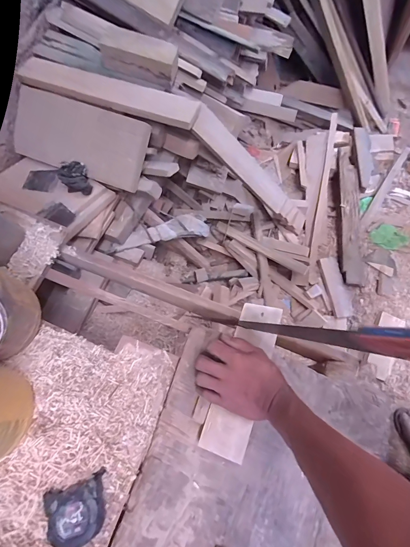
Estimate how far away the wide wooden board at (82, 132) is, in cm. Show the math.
Endpoints: (15, 119), (143, 161)
True span ≈ 38.7 cm
Apparent span = √((143 − 15)² + (161 − 119)²) = 135 px
Focal length ≈ 290 px
Depth = focal length × true span / apparent span = 290 × 38.7 / 135 = 83.1 cm
